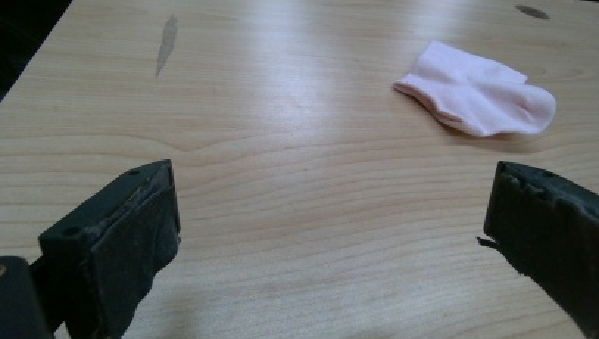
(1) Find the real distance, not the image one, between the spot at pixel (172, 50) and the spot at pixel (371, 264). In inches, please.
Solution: 7.3 inches.
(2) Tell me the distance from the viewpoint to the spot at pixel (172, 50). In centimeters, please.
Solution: 21.2 centimeters.
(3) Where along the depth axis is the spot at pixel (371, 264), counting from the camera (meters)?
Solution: 0.130 meters.
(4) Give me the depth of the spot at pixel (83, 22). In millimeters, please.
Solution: 217 millimeters.
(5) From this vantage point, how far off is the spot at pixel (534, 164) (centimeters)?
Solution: 20.0 centimeters.
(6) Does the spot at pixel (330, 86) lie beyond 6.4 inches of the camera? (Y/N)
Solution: Y.
